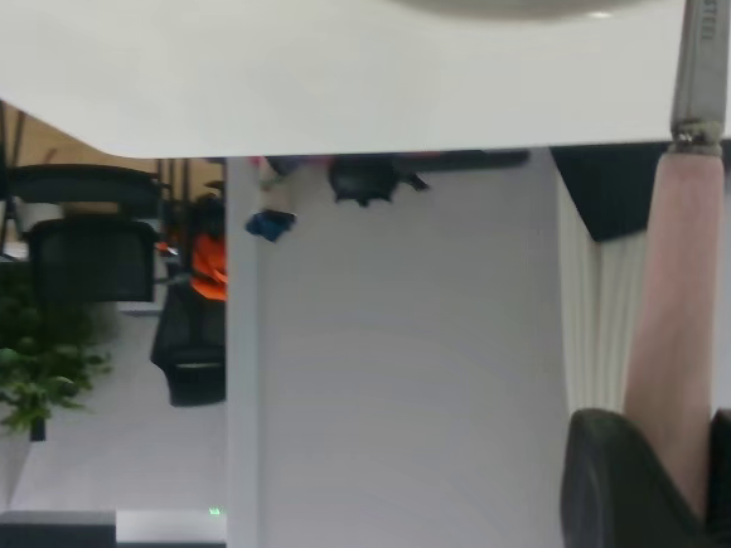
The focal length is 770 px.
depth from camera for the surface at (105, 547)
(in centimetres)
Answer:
Looks like 368.1 centimetres.
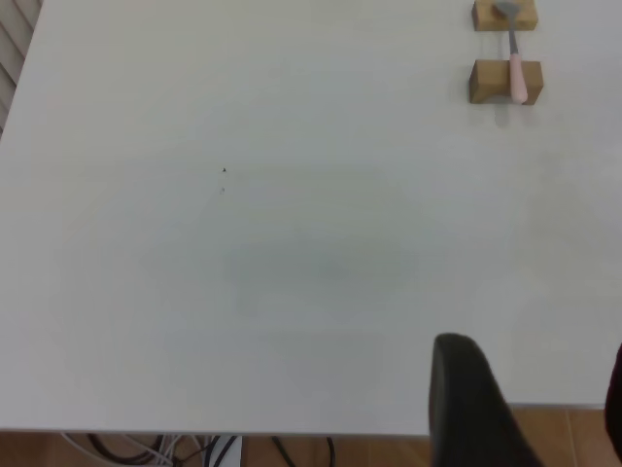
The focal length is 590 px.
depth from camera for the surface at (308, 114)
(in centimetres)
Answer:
Looks like 57.2 centimetres.
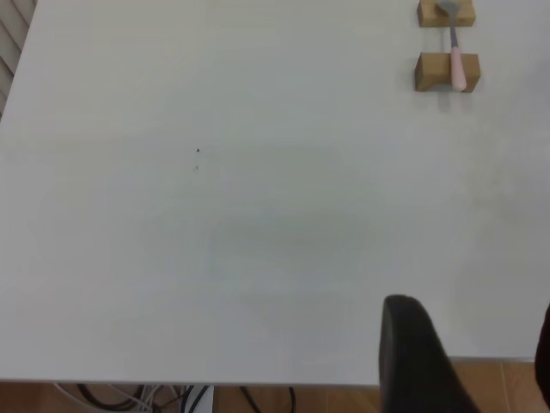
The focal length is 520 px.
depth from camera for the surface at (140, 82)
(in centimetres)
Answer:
Looks like 58.7 centimetres.
